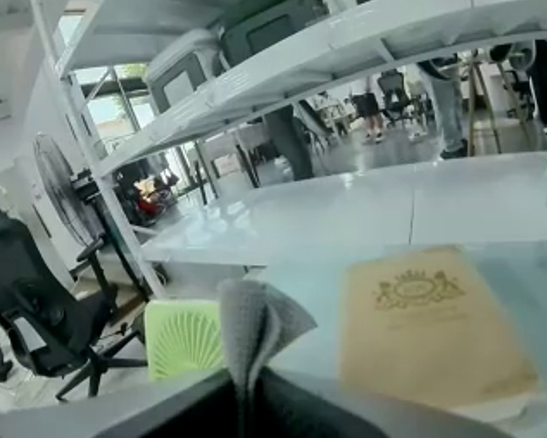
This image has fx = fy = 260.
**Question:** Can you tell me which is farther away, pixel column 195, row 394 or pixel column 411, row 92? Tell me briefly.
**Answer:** Pixel column 411, row 92, I'd say.

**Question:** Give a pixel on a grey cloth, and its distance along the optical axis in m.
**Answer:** column 249, row 319, 0.10 m

